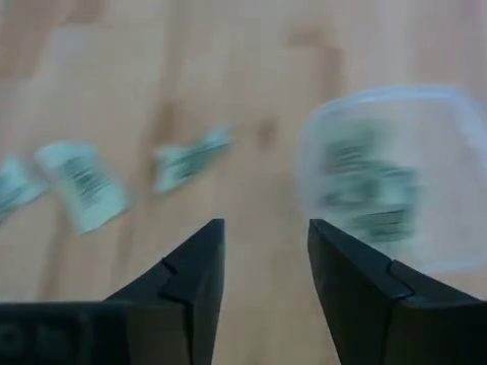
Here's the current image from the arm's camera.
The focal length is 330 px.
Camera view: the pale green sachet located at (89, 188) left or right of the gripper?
That's left.
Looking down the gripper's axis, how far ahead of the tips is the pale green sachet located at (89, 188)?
Approximately 88 millimetres.
